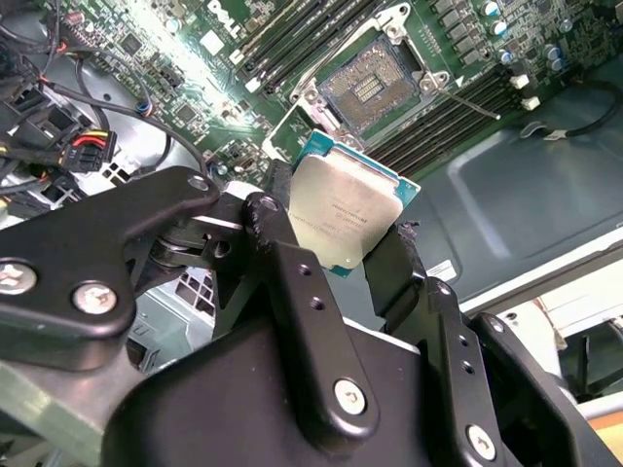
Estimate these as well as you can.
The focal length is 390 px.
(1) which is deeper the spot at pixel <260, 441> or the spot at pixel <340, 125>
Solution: The spot at pixel <340, 125>
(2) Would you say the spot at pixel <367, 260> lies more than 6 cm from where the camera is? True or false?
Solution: True
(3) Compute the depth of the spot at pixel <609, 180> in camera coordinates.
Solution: 21.4 cm
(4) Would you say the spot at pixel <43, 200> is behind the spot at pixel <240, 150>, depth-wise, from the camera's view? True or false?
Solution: False
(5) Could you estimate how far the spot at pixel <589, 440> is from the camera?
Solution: 8.3 cm
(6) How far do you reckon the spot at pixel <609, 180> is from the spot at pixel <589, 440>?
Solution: 18.5 cm
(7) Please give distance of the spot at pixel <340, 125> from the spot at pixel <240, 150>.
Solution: 8.4 cm
